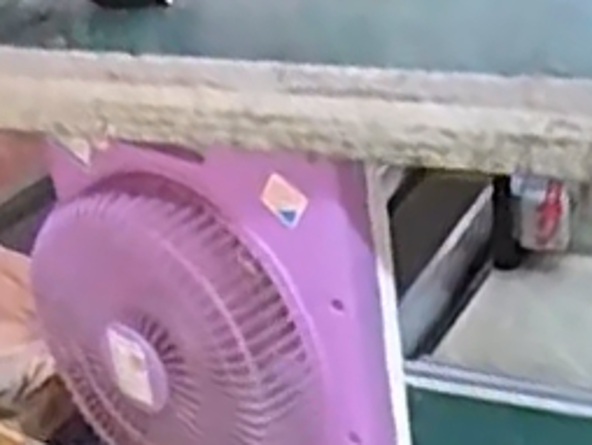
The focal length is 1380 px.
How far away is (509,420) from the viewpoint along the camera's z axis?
1.174 metres

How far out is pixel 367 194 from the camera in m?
0.887

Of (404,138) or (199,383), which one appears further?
(199,383)

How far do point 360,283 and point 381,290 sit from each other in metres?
0.019

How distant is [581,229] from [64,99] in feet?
2.520

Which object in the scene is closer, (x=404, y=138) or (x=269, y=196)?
(x=404, y=138)

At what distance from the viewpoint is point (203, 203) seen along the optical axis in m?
0.950

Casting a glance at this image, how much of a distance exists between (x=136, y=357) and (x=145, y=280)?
0.191 feet

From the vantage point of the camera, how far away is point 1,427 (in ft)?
3.684

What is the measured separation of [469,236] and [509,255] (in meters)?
0.120

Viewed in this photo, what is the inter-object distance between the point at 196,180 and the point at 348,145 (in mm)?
145

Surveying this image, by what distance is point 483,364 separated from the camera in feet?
4.239

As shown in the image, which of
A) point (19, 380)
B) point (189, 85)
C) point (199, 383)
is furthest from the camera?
point (19, 380)

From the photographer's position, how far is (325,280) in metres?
0.908

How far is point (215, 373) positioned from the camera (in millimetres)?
936

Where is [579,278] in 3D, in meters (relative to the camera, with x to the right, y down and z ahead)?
(0.287, 0.058, 1.442)

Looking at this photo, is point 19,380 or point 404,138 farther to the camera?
point 19,380

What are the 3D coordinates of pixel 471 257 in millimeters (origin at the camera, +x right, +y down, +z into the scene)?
(191, 39, 1533)

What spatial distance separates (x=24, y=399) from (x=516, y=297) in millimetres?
520

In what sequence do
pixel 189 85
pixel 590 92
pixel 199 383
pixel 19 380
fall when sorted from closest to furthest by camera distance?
pixel 590 92
pixel 189 85
pixel 199 383
pixel 19 380

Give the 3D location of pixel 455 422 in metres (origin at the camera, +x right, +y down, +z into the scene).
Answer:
(0.134, 0.169, 1.176)

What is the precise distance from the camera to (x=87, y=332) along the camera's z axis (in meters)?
1.033

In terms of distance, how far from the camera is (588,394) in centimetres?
120.2
